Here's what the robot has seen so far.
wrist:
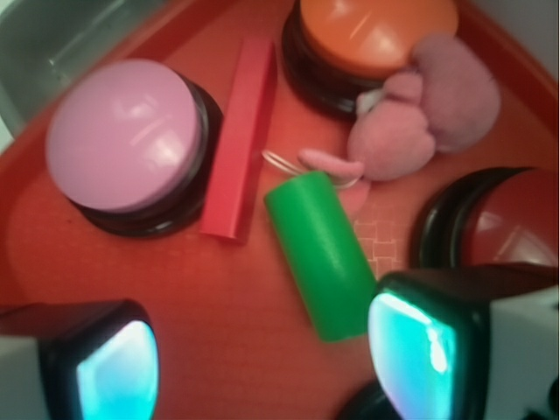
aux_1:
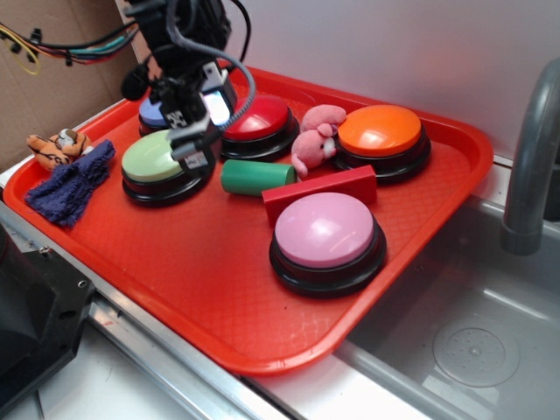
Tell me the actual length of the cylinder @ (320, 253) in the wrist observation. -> 2.3 in
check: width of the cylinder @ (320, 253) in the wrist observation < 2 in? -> Yes
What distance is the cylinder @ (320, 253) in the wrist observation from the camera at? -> 4.0 in
